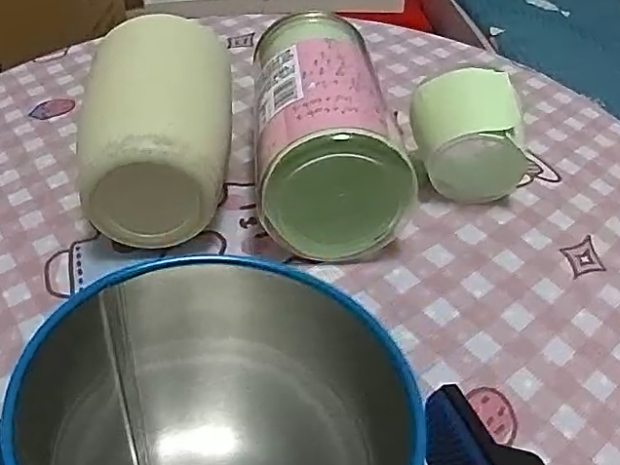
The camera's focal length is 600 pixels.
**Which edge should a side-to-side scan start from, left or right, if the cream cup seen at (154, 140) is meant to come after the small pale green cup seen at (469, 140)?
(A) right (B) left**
(A) right

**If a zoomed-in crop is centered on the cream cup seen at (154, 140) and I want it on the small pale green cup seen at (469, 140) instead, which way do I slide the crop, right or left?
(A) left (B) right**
(B) right

